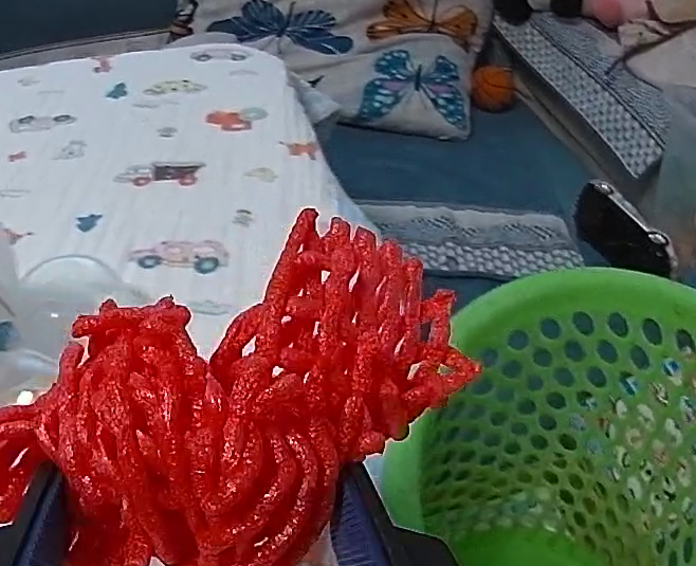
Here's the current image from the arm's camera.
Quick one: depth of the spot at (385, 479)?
244 millimeters.
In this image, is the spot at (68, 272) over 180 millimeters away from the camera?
Yes.
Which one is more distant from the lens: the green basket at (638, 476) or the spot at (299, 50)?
The spot at (299, 50).
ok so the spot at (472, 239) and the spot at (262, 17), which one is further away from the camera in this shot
The spot at (262, 17).
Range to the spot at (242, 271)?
335 millimeters.
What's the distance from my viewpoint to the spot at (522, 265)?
834 millimeters.
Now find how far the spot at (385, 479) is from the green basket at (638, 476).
252 millimeters.
